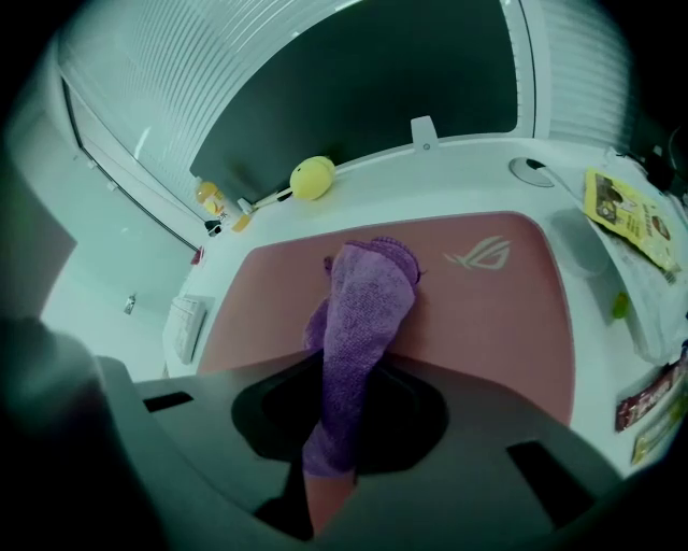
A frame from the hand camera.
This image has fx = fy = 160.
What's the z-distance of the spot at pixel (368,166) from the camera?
Maybe 27.4 cm.
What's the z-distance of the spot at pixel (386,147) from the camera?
Maybe 24.4 cm.
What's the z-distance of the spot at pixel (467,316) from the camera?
Maybe 9.6 cm.
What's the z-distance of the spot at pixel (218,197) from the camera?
Maybe 35.4 cm.
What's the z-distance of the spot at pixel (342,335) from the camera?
Maybe 8.5 cm.
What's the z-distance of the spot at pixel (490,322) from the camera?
Maybe 8.6 cm.
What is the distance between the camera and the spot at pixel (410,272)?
About 9.9 cm.
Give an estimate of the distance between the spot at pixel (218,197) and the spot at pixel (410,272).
Straight line: 50.5 cm.
